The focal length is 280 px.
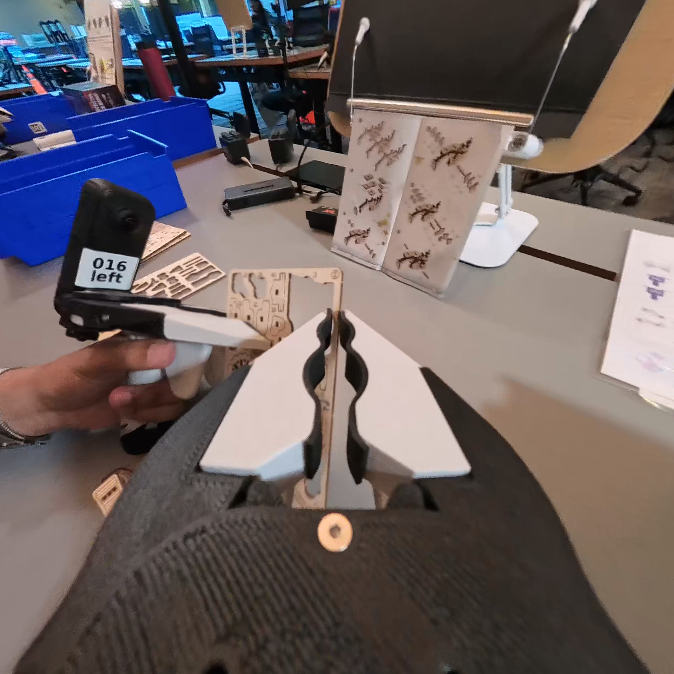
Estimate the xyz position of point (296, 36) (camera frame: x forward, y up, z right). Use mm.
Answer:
(2502, 2660, -359)

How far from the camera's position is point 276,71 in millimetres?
2005

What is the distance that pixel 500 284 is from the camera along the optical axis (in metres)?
0.34

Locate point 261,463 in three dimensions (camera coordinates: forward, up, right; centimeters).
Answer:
(6.5, -2.9, -1.7)

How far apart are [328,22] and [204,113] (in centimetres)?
244.7

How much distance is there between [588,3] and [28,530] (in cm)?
55.4

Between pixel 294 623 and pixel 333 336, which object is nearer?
pixel 294 623

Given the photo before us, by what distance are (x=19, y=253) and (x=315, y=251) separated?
1.480 ft

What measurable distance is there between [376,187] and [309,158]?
1.499 ft

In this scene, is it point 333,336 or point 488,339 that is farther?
point 488,339

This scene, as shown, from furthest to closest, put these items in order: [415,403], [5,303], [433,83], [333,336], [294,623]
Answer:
[5,303]
[433,83]
[333,336]
[415,403]
[294,623]

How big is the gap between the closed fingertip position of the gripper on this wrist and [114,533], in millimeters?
120

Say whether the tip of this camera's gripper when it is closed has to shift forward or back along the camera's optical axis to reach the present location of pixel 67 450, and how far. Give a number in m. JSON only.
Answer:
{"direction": "forward", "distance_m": 0.090}

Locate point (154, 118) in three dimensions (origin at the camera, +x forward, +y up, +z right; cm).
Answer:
(66.7, 51.5, -43.1)

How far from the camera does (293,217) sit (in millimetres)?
497

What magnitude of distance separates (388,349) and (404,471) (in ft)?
0.15

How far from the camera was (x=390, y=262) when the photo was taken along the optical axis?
14.10 inches

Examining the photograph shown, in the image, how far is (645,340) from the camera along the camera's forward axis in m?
0.27

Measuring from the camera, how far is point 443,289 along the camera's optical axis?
322 millimetres

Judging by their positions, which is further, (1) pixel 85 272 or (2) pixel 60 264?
(2) pixel 60 264

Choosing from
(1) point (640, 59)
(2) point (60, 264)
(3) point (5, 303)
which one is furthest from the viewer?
(2) point (60, 264)

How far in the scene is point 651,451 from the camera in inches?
8.09

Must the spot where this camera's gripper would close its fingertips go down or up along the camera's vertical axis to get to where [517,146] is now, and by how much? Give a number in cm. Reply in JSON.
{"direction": "up", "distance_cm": 15.3}

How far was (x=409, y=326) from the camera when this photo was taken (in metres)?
0.31

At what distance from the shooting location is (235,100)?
394.0 centimetres

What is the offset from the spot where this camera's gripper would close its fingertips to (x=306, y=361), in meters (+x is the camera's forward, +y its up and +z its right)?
(-0.056, -0.023, -0.010)

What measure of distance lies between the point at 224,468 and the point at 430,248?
30.9 centimetres
